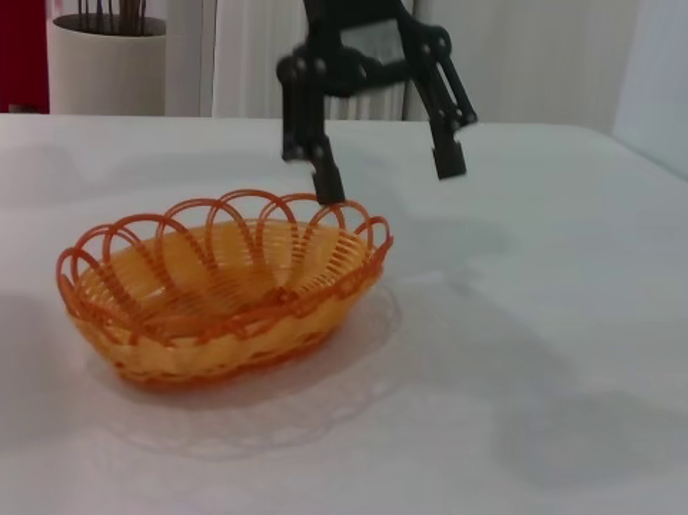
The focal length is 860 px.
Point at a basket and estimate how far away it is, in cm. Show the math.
Position in the image: (226, 296)
Edges: (76, 326), (393, 241)
Span in pixels = sqrt((393 - 76)^2 + (326 - 241)^2) = 328 px
True span: about 15.9 cm
Distance = focal length * true span / span in pixels = 860 * 15.9 / 328 = 41.7 cm
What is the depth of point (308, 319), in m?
0.39
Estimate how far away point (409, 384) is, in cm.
40.2
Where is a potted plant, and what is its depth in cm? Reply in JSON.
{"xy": [106, 49], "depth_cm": 211.3}
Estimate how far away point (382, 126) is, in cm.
82.5
